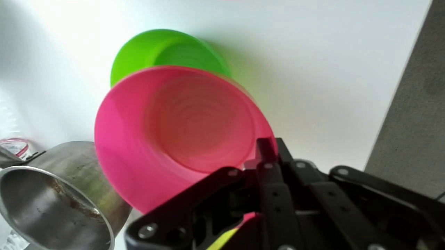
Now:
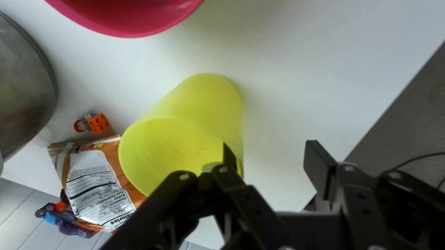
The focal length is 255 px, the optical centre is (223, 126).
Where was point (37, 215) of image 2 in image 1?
out of view
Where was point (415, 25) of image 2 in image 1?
[360, 115]
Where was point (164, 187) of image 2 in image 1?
on the gripper
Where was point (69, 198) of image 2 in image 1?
out of view
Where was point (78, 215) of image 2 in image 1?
out of view
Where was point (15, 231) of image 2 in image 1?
out of view
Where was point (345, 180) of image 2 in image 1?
on the gripper
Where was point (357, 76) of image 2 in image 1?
[335, 149]
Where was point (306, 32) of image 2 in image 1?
[292, 129]
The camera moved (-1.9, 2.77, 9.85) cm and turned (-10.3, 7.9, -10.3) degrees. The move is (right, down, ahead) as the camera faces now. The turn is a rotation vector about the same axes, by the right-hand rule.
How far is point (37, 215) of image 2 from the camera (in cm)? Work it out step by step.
Same point in image 1: out of view, so can't triangulate
Depth ≈ 30.3 cm
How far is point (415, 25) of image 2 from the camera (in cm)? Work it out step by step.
Same point in image 1: (360, 115)
Lens distortion: small
With the camera's turn undone = (360, 115) rotated by (10.3, -7.9, 10.3) degrees = (323, 91)
Parallax in x = 323 - 415 = -92 px
Pixels from centre = 323 - 223 = 100 px
Depth = (focal length × move right - pixels from centre × move ahead) / parallax = (255 × (-1.9) - 100 × 9.85) / (-92) = (-484.5 - 985) / (-92) = -1469.5 / (-92) = 16.0 cm
